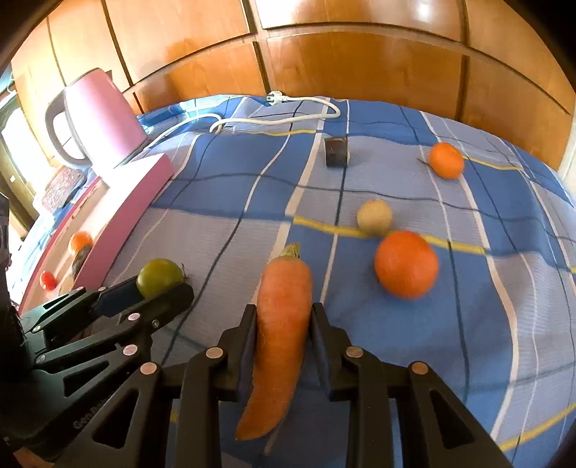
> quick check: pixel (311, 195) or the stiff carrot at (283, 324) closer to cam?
The stiff carrot at (283, 324)
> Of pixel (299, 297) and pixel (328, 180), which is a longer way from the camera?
Pixel (328, 180)
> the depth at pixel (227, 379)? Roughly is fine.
About 7 centimeters
